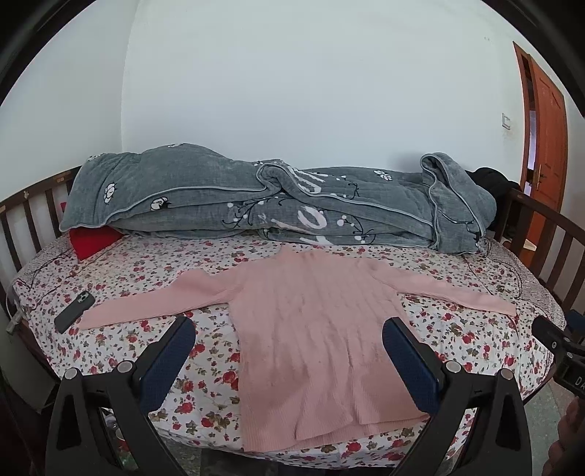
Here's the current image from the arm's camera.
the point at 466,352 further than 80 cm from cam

No.

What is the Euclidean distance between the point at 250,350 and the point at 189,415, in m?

Roughly 0.156 m.

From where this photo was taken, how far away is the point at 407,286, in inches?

Roughly 19.8 in.

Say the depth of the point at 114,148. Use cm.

Approximately 86.9 cm.

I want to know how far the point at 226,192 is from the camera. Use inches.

Somewhere near 26.9 in.

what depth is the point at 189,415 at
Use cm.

Roughly 25.6 cm.

